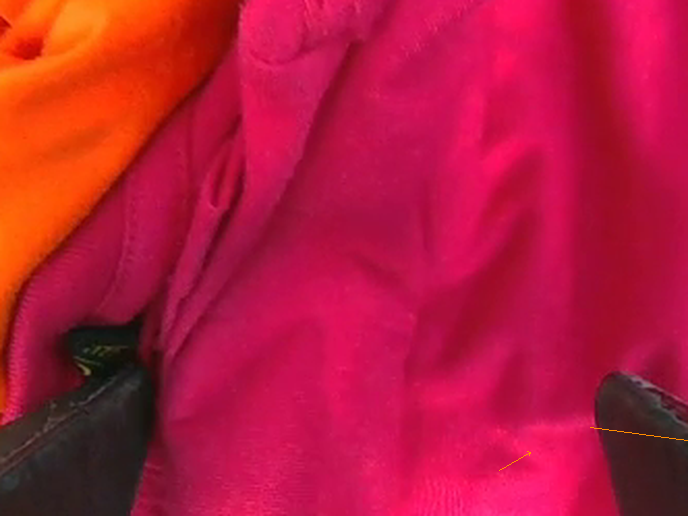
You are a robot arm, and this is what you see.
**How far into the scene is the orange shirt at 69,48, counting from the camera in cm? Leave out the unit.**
11.1

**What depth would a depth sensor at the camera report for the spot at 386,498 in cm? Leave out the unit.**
16.2

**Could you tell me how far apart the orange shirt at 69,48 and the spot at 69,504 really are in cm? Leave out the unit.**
6.2

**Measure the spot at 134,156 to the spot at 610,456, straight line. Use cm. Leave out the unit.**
9.3

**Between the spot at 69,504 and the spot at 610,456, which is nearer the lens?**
spot at 69,504

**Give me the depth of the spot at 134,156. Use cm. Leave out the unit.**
12.3

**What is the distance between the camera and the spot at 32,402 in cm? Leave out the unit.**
12.9

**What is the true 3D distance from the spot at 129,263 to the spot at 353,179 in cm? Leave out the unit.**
3.8

